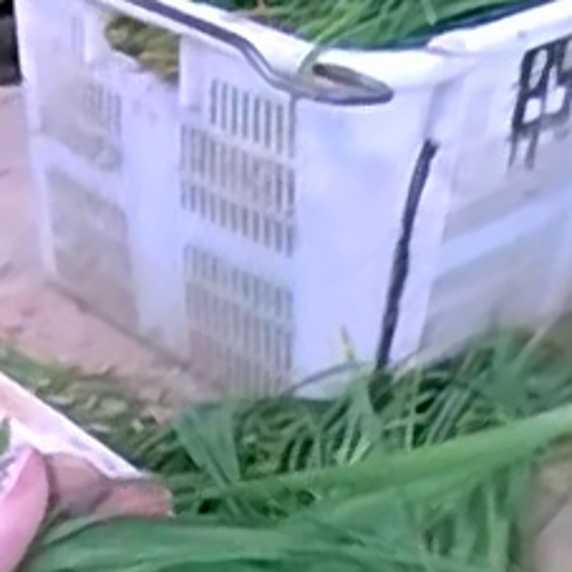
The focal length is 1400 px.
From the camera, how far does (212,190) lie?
43.62 inches

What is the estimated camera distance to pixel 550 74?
110.8 cm

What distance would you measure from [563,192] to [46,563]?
0.91m

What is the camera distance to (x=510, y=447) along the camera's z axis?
377mm

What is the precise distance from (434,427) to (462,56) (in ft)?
0.96

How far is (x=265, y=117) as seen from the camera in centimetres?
101.3

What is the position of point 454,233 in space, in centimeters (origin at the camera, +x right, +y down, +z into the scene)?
(13.2, -4.1, 112.2)

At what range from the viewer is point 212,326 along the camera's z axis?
3.911ft

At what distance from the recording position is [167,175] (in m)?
1.13

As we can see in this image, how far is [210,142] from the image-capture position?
1.08 meters

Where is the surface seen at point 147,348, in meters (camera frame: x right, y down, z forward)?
(-0.123, 0.056, 1.238)

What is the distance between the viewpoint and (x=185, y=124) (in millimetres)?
1082

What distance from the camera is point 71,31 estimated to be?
3.740ft

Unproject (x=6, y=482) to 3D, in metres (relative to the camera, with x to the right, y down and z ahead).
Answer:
(-0.074, 0.052, 0.368)

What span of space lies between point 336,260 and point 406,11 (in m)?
0.23

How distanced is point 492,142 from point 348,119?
0.18 m
